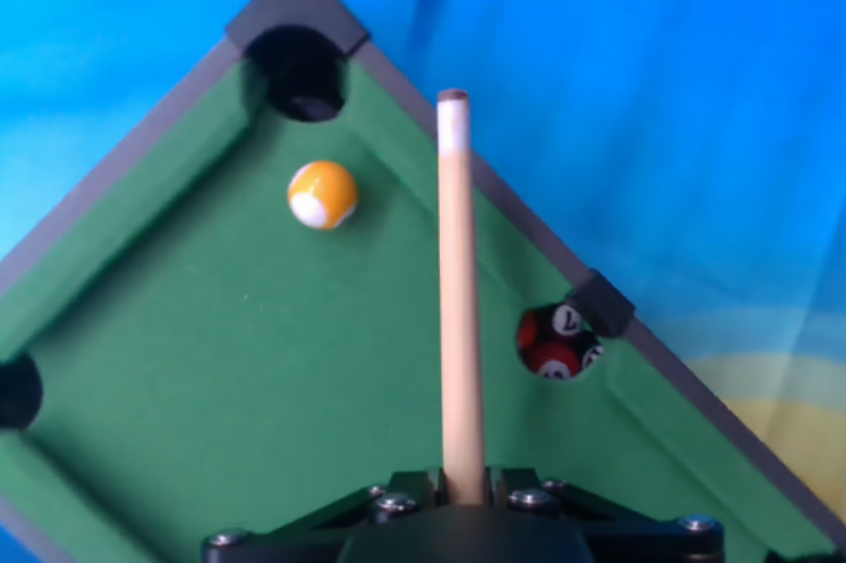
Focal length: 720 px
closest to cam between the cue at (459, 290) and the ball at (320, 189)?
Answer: The cue, it seems.
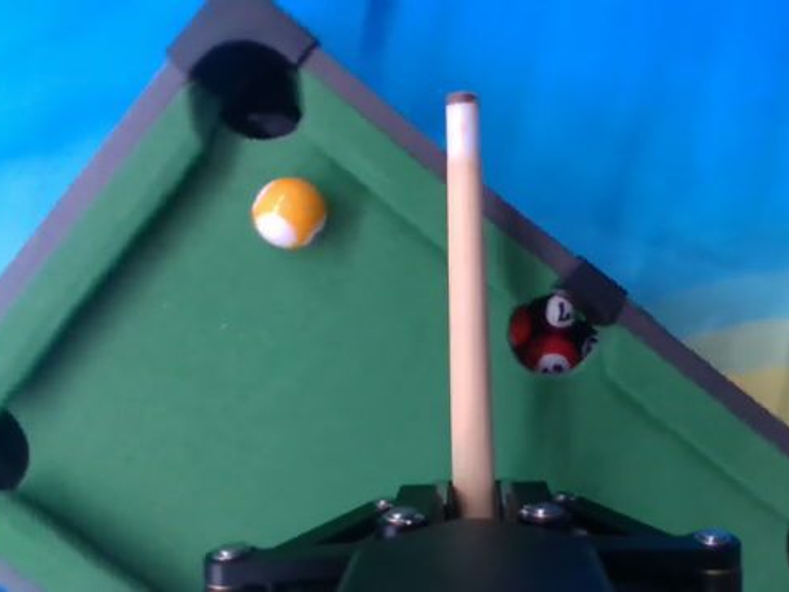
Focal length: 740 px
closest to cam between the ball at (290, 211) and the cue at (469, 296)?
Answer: The cue, it seems.
